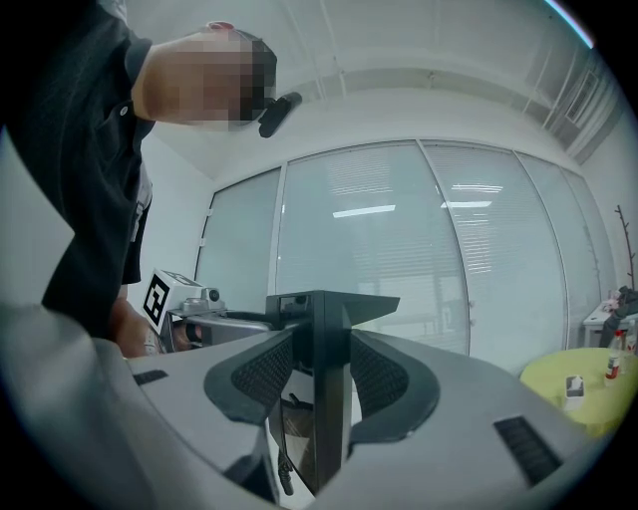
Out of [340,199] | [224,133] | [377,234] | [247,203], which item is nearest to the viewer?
[377,234]

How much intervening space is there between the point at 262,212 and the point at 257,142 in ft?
3.651

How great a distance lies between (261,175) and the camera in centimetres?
129.5

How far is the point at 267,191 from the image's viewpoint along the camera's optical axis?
47.05 inches

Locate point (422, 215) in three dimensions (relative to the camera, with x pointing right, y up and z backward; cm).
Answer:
(60.0, 22.9, -77.2)

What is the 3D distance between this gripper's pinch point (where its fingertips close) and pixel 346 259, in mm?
753

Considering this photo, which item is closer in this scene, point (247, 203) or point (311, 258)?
point (311, 258)

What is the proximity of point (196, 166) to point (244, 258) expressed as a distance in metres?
1.313

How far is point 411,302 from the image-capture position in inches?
26.64

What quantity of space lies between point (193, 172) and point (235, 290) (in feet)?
4.597

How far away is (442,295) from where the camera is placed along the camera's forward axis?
0.630 m

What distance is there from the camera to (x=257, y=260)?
3.357 ft

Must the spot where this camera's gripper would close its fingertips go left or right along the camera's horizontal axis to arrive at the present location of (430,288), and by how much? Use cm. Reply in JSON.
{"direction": "right", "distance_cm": 57.0}

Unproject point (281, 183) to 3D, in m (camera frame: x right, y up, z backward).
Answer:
(-0.314, 0.583, -1.152)

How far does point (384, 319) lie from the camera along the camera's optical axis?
698 mm

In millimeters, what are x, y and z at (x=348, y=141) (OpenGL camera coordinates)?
(240, 950, -1086)

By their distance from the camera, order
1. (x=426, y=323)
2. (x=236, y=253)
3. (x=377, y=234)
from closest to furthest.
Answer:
(x=426, y=323) → (x=377, y=234) → (x=236, y=253)

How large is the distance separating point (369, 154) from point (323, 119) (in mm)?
832

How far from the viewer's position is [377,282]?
2.489 feet

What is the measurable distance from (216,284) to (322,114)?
205.8 cm

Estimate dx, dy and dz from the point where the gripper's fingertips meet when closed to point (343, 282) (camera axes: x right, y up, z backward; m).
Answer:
(0.136, -0.100, -0.704)

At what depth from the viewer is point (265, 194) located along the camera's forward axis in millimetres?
1192

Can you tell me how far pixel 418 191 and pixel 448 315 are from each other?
740 mm

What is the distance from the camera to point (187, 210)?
120.1 cm

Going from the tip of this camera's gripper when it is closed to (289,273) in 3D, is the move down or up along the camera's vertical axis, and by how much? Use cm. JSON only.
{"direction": "down", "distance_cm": 6.4}

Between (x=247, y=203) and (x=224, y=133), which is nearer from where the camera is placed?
(x=247, y=203)
